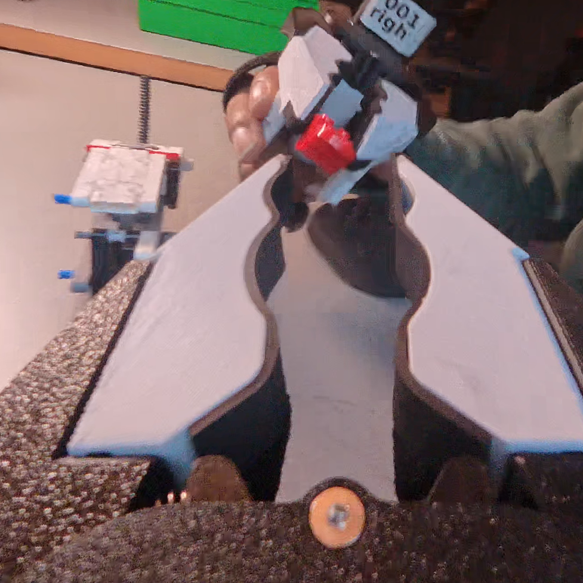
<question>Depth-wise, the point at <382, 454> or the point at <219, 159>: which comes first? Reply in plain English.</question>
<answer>Comparing the point at <382, 454> and the point at <219, 159>, the smaller distance from the camera belongs to the point at <382, 454>.</answer>
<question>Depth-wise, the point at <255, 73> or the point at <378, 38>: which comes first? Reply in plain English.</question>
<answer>Comparing the point at <255, 73> and the point at <378, 38>, the smaller distance from the camera belongs to the point at <255, 73>.</answer>
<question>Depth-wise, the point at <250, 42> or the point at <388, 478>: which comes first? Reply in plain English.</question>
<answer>Comparing the point at <250, 42> and the point at <388, 478>, the smaller distance from the camera belongs to the point at <388, 478>.</answer>
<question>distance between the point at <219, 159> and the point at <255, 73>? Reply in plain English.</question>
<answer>The distance of the point at <219, 159> from the point at <255, 73> is about 28.5 cm.</answer>
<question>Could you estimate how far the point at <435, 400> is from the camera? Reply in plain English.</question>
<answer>The depth at the point at <435, 400> is 7.1 cm.</answer>
